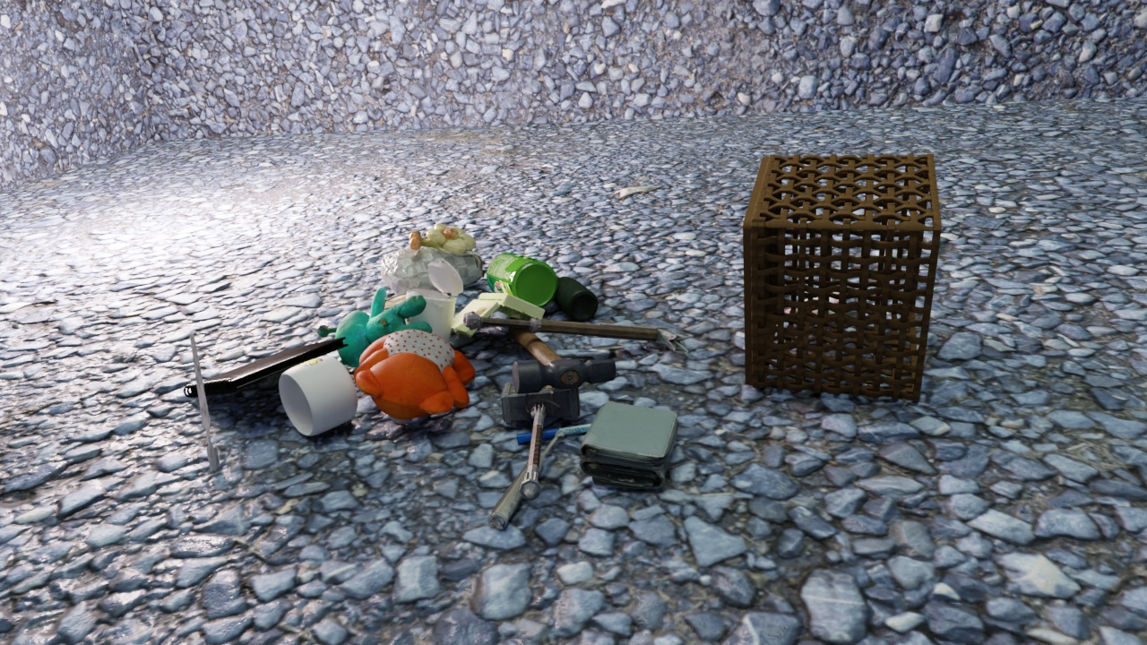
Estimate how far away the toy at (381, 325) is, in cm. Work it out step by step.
Endpoints: (336, 338), (423, 296)
True size ≈ 14.2 cm
Size in the image = √((423 − 336)² + (338 − 296)²) = 97 px
Focal length ≈ 820 px
Depth = focal length × true size ÷ size in the image = 820 × 14.2 ÷ 97 = 120.0 cm
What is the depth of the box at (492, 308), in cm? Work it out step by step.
Endpoints: (453, 331), (544, 308)
True size ≈ 14.6 cm
Size in the image = √((544 − 453)² + (331 − 308)²) = 94 px
Depth = focal length × true size ÷ size in the image = 820 × 14.6 ÷ 94 = 127.4 cm
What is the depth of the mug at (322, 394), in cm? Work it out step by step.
Endpoints: (285, 411), (353, 381)
True size ≈ 9.9 cm
Size in the image = √((353 − 285)² + (411 − 381)²) = 74 px
Depth = focal length × true size ÷ size in the image = 820 × 9.9 ÷ 74 = 109.7 cm
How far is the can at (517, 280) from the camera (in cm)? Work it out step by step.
Endpoints: (488, 267), (556, 289)
True size ≈ 12.2 cm
Size in the image = √((556 − 488)² + (289 − 267)²) = 71 px
Depth = focal length × true size ÷ size in the image = 820 × 12.2 ÷ 71 = 140.9 cm
